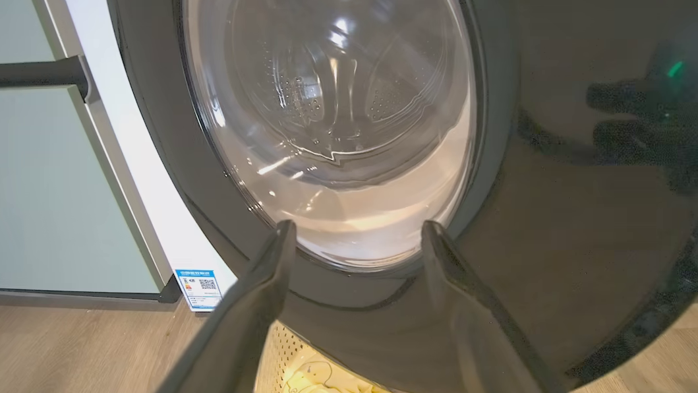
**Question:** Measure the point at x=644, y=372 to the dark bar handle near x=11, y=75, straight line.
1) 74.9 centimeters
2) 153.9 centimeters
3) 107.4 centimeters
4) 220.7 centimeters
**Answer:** 3) 107.4 centimeters

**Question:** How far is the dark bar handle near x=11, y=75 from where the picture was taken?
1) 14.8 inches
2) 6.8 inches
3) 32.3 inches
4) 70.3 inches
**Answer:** 1) 14.8 inches

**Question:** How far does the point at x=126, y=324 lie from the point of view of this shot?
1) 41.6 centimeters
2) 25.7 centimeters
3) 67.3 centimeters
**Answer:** 3) 67.3 centimeters

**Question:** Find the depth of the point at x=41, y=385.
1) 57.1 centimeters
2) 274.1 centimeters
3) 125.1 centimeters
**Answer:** 1) 57.1 centimeters

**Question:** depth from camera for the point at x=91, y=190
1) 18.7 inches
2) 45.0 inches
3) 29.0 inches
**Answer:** 1) 18.7 inches

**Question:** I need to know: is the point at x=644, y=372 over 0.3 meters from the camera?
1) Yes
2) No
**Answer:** 1) Yes

